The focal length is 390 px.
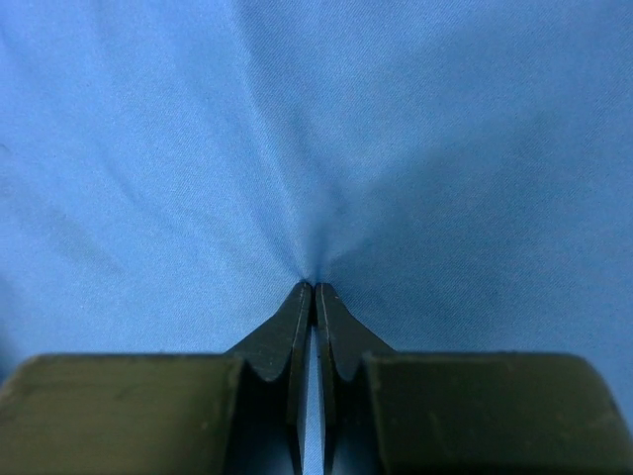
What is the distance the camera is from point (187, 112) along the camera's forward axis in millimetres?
154

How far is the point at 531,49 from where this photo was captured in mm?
128

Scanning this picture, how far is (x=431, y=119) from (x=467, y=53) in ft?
0.08

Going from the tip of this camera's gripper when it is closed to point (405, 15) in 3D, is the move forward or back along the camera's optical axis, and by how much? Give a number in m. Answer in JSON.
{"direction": "back", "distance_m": 0.021}

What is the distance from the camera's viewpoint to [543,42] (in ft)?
0.42

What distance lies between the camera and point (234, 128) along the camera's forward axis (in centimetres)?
15.1

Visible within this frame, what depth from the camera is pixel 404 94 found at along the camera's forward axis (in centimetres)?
13.8

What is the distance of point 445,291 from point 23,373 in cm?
14.2

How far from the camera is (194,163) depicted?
159 millimetres

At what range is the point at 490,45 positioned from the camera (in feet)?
0.43

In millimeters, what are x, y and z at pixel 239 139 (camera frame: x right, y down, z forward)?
(-29, -38, 151)

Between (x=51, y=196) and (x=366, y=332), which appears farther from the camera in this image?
(x=51, y=196)

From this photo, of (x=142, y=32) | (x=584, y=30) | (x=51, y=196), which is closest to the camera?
(x=584, y=30)

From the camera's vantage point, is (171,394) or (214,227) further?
(214,227)

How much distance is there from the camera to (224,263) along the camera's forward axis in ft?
0.54

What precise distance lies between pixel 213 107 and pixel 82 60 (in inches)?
2.32

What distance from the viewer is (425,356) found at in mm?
33

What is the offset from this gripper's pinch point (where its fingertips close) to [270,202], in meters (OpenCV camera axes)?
(-0.014, -0.032, 0.005)

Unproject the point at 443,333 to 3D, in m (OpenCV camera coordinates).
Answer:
(0.052, 0.039, 0.155)

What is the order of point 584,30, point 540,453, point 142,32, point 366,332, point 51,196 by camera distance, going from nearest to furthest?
point 540,453, point 366,332, point 584,30, point 142,32, point 51,196

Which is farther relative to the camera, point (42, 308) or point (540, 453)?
point (42, 308)

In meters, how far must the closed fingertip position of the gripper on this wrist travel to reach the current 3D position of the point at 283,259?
0.02

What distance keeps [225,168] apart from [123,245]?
2.42 inches

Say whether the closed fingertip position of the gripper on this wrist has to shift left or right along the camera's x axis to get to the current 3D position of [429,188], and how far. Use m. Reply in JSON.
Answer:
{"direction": "right", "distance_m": 0.046}

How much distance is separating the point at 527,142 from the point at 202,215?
127 millimetres

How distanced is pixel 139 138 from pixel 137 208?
0.098 ft

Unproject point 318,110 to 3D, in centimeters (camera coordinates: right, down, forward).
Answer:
(0.2, -4.6, 14.3)
